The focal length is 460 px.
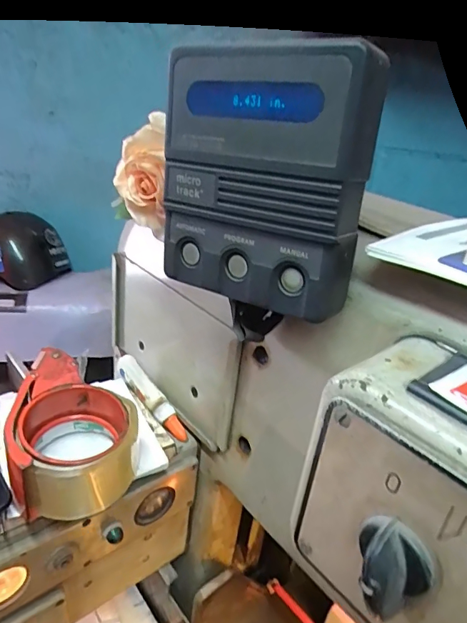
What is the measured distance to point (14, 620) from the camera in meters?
0.38

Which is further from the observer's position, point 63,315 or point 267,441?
point 63,315

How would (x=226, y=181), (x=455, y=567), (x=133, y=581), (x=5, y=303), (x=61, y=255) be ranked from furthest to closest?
1. (x=61, y=255)
2. (x=5, y=303)
3. (x=133, y=581)
4. (x=226, y=181)
5. (x=455, y=567)

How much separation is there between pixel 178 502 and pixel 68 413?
6.16 inches

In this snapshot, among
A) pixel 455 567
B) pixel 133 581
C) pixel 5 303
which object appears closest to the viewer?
pixel 455 567

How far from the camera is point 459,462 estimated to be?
6.75 inches

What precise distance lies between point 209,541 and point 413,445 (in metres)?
0.40

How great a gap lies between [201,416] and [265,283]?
0.23m

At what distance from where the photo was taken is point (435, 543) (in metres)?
0.18

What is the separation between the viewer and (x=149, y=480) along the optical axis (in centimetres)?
41.6

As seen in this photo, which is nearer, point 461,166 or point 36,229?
point 36,229

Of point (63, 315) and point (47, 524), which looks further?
point (63, 315)

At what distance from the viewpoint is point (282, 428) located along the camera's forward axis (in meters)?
0.36

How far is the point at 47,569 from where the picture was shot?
370mm

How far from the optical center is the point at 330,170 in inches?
9.02

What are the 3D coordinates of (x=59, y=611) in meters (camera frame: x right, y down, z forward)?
(-0.156, 0.269, 0.409)

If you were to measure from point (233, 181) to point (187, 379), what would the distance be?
28.3 centimetres

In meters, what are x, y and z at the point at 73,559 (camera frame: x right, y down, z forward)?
(-0.136, 0.210, 0.386)

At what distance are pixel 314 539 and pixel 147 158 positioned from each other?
0.28 m

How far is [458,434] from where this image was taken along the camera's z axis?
0.580 feet

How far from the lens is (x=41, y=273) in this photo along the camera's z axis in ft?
3.42

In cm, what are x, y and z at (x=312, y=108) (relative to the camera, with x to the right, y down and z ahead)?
(4.0, -10.3, 23.1)
